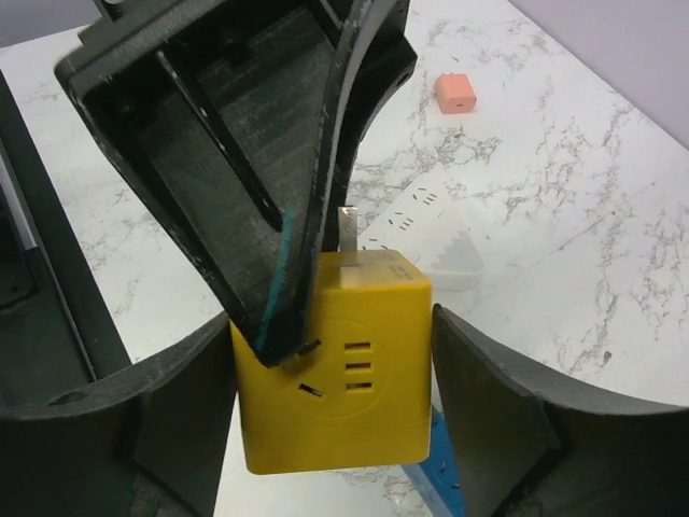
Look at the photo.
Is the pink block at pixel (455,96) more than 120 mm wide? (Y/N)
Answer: N
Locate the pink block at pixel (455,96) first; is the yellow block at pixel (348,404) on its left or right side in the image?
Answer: left
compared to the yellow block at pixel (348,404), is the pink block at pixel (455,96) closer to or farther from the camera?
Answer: farther
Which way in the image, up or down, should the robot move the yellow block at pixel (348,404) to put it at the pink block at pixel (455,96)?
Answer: up
